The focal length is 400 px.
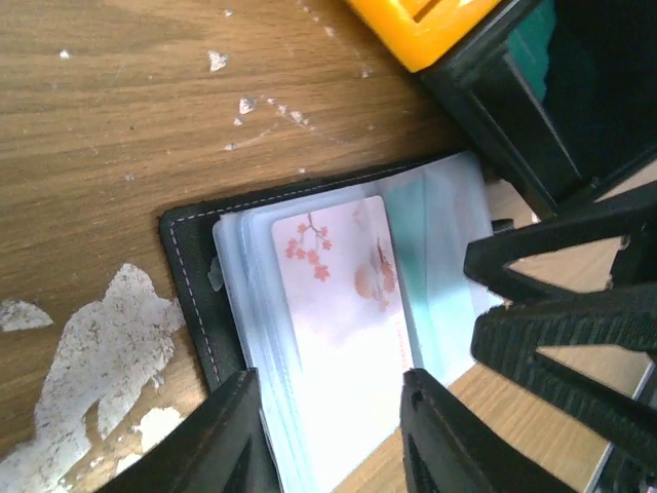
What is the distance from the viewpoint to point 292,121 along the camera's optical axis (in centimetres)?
13.9

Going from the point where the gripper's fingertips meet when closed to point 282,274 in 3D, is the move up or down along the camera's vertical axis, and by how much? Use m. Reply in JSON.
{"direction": "up", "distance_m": 0.027}

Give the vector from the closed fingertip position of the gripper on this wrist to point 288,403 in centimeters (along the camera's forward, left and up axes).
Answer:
(2.6, 1.2, -1.2)

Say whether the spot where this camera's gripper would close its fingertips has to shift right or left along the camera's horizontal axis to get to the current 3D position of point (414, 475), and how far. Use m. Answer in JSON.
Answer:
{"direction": "right", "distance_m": 0.018}

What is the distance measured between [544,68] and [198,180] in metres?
0.215

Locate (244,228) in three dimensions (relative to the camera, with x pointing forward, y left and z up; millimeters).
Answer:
(113, 23, 6)

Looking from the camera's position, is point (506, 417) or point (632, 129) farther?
point (506, 417)

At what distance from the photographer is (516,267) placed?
0.242 metres

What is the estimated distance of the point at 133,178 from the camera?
0.350ft

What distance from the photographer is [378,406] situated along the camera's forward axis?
148 mm

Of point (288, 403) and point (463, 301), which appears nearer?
point (288, 403)

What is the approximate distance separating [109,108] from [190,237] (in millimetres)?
39

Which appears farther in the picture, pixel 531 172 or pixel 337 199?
pixel 531 172

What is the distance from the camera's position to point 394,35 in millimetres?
133

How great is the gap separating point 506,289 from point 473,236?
3.4 cm

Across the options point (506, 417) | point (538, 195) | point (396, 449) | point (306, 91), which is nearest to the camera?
point (306, 91)

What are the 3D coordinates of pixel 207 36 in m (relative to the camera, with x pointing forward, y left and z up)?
(0.121, 0.036, 0.065)

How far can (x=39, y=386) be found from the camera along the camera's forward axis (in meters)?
0.093

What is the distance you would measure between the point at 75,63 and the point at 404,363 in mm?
144

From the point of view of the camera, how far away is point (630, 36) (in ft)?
0.693

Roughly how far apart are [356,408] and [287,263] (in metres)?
0.059

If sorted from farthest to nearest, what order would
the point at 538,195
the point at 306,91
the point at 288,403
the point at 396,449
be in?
the point at 538,195 > the point at 396,449 > the point at 306,91 > the point at 288,403

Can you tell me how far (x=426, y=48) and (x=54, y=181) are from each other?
11.8cm

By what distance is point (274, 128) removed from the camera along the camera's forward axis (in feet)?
0.442

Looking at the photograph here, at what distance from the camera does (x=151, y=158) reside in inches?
4.31

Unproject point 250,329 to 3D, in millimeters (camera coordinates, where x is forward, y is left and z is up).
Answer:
(115, 22, -22)

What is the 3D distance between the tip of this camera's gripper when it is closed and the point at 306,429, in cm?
3.7
